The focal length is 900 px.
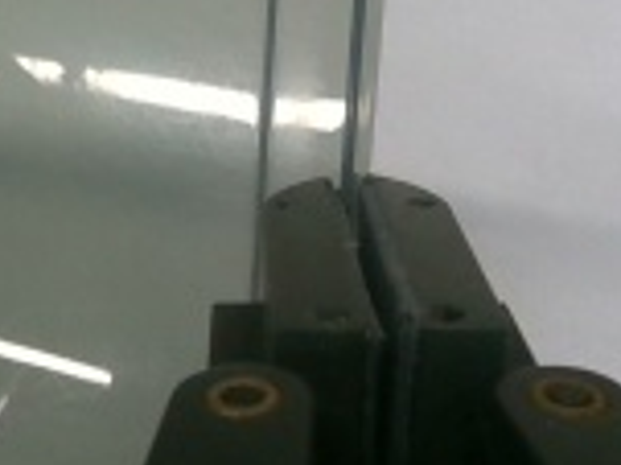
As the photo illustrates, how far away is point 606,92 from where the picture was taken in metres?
0.18

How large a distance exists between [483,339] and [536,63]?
12.1 centimetres

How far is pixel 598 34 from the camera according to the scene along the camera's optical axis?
0.609ft

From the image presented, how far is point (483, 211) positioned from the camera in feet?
0.58

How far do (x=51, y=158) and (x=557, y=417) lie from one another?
0.321ft

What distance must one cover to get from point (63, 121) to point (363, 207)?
2.24 inches

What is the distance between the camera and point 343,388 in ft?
0.26

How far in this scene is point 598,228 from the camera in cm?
17.2

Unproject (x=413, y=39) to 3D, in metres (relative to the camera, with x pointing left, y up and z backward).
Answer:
(-0.022, 0.042, -0.193)

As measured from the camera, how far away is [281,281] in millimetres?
87

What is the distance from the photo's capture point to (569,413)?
71 mm

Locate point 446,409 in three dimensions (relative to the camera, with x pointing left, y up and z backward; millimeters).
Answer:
(-12, -15, -79)

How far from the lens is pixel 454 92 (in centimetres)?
18.7

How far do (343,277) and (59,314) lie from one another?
70 mm

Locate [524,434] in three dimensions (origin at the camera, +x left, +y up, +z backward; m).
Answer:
(-0.016, -0.015, -0.068)

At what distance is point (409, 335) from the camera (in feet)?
0.26
